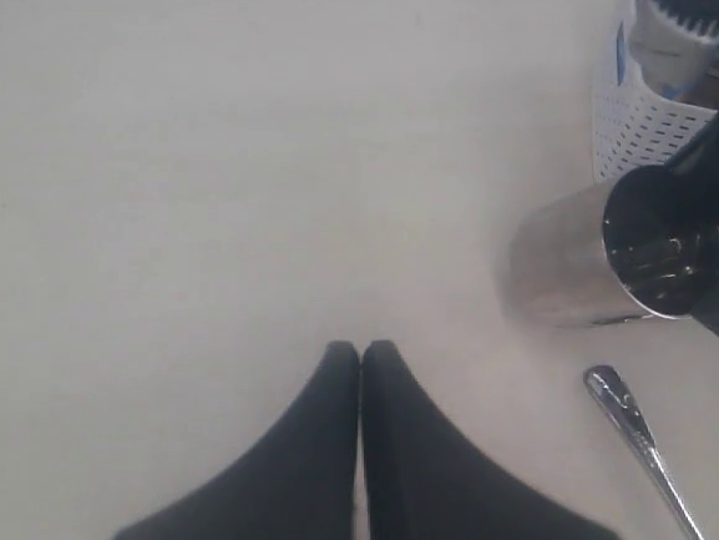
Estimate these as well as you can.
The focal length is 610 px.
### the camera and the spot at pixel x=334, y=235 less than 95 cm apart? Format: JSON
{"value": true}

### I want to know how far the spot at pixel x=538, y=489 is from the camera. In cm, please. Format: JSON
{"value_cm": 31.4}

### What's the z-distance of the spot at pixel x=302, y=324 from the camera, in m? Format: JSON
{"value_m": 0.360}

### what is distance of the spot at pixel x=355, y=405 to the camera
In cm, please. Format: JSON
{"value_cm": 9.0}

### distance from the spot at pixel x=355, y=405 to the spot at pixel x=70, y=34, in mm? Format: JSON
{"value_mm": 506}

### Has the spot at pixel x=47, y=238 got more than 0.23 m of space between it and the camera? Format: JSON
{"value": true}

